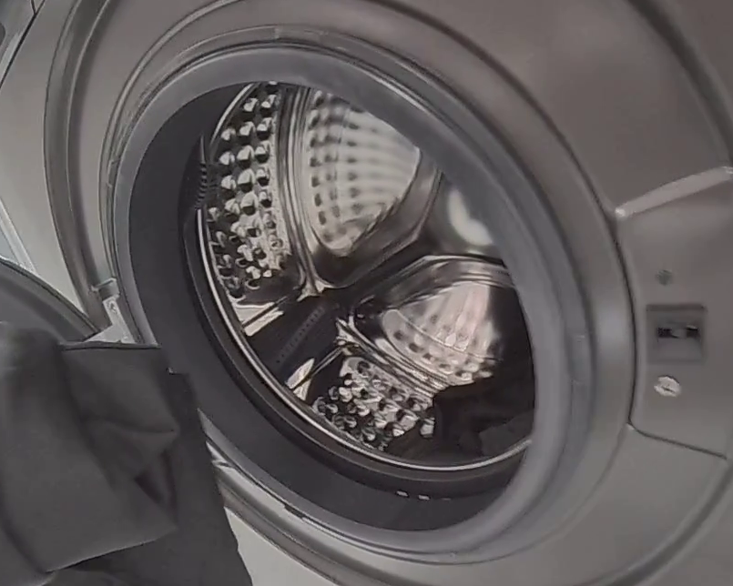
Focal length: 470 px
[request] What's the distance to point (687, 490) from the camera position?
(A) 11 centimetres
(B) 16 centimetres
[reply] B
[request] camera to point (486, 304) distance pls
(A) 24 centimetres
(B) 52 centimetres
[reply] B
[request] which one is more distant point (88, 207) or point (307, 330)
(A) point (88, 207)
(B) point (307, 330)
[reply] B
[request] Where along the depth axis is point (147, 187), counting from the camera?
(A) 16 centimetres
(B) 29 centimetres
[reply] B
[request] Estimate depth: point (721, 326).
(A) 6 centimetres
(B) 13 centimetres
(C) 3 centimetres
(D) 29 centimetres
[reply] B
[request] So how far away from us is point (579, 237) in this picture?
(A) 16 centimetres
(B) 8 centimetres
(C) 4 centimetres
[reply] A
[request] Point (721, 326) to point (687, 490), how far?
(A) 4 centimetres
(B) 8 centimetres
[reply] B
